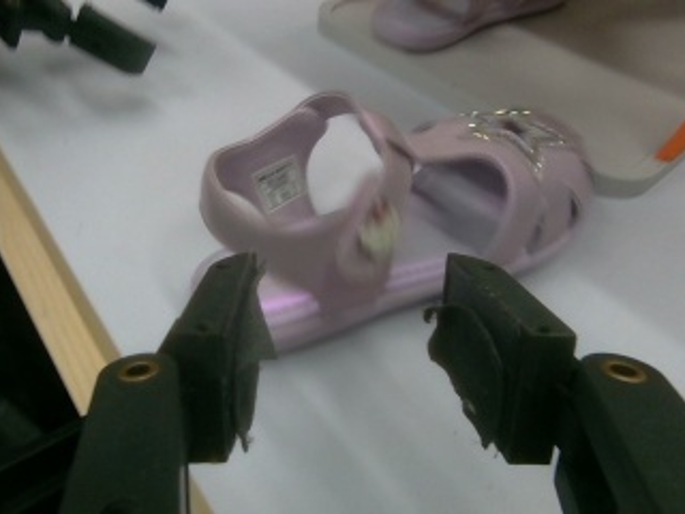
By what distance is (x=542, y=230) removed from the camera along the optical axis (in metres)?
0.180

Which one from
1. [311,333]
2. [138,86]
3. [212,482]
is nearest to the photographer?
[212,482]

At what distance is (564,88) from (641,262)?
12.2cm

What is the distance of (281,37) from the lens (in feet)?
1.062

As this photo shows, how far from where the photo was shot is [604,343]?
0.184 metres

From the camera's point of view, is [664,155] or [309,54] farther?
[309,54]

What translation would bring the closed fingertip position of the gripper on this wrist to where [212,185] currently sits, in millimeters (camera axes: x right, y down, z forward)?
(-42, -30, 36)

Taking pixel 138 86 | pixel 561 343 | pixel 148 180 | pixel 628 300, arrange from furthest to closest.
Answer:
pixel 138 86 > pixel 148 180 > pixel 628 300 > pixel 561 343

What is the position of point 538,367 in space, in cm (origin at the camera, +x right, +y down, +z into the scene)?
(3.0, 1.7, 7.3)

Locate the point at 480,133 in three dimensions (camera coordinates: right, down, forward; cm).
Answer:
(4.8, -4.3, 16.7)

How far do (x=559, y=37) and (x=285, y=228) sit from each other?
10.79 inches

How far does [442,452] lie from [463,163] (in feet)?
0.339

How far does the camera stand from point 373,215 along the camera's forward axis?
13.8 cm

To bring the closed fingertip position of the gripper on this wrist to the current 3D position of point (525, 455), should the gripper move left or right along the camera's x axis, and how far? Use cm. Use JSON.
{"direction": "right", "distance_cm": 2.9}

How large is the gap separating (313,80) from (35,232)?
7.09 inches

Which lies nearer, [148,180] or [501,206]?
[501,206]

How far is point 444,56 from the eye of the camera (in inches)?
11.62

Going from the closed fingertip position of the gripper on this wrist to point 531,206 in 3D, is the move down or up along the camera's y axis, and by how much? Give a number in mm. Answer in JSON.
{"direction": "up", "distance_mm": 24}

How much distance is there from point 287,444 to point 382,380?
4.0cm

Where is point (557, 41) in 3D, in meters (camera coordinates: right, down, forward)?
(0.141, -0.142, 0.315)

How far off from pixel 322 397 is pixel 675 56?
311mm

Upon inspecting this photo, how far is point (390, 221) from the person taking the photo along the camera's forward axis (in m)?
0.140

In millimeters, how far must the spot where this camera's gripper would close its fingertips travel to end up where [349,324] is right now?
67

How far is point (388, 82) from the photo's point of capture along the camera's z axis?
0.291 meters

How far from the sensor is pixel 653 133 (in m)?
0.253

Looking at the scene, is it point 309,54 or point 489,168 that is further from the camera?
point 309,54

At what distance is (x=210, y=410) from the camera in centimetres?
7.0
